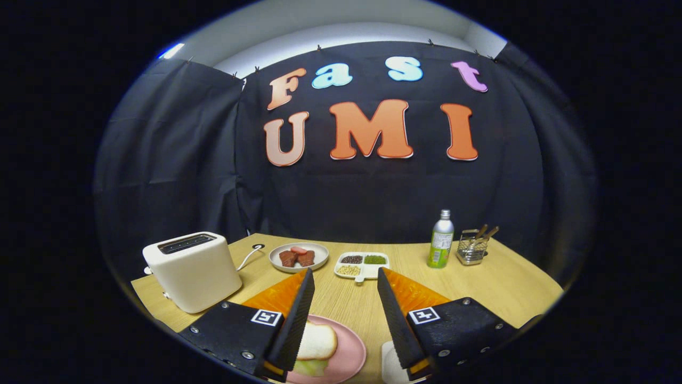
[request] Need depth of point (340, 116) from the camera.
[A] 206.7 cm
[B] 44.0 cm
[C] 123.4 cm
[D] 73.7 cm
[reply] [D] 73.7 cm
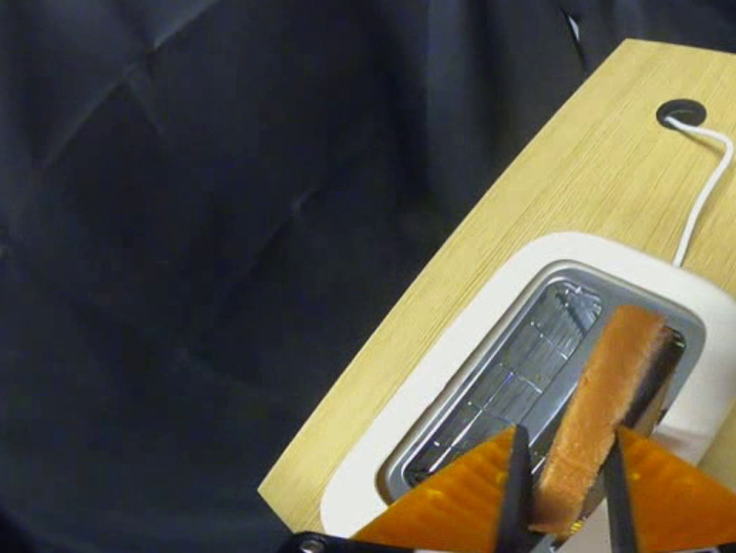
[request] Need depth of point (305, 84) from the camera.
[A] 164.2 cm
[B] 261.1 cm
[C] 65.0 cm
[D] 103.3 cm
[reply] [C] 65.0 cm
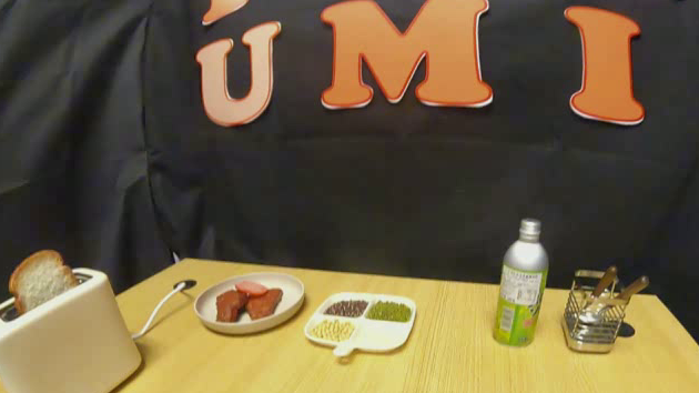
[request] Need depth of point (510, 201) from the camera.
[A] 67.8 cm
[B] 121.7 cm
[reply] [A] 67.8 cm
